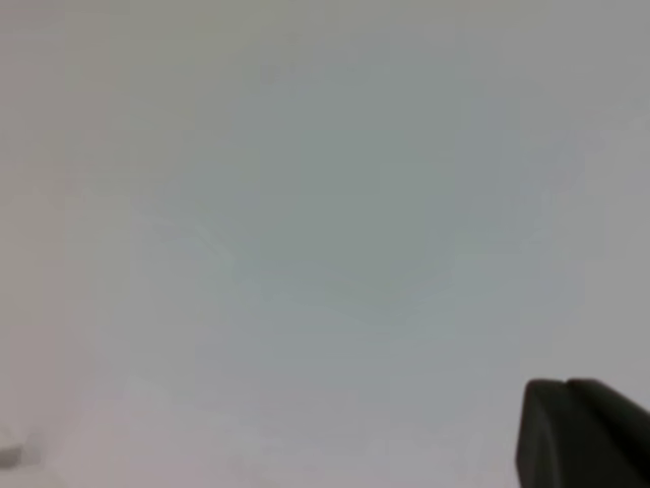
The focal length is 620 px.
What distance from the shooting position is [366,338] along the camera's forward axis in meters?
0.514

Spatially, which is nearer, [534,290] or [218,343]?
[534,290]

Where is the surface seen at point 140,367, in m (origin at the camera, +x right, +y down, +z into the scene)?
(-0.180, 0.109, 0.645)

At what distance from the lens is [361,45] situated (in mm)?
491

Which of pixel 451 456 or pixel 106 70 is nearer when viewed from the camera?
pixel 451 456

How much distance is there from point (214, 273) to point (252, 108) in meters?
0.158

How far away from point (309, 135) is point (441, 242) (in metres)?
0.145

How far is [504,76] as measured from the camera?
17.45 inches

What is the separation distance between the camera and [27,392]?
2.381ft

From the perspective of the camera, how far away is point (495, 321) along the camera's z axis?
0.461m

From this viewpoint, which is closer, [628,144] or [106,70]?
[628,144]

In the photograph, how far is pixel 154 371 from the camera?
63.6 centimetres

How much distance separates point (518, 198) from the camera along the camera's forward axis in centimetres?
44.6

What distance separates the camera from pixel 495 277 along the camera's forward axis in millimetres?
459

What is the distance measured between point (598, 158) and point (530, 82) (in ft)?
0.230

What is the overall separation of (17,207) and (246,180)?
1.038ft

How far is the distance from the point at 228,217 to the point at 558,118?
0.959 feet

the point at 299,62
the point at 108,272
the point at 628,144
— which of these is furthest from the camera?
the point at 108,272

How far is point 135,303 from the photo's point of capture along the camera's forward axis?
0.640 m

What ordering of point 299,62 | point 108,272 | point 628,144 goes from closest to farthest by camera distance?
point 628,144 → point 299,62 → point 108,272

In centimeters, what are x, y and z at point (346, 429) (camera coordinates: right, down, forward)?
(2.8, 14.3, 53.1)

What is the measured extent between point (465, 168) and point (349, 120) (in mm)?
104

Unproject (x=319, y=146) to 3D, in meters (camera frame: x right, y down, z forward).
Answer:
(0.005, -0.097, 0.519)
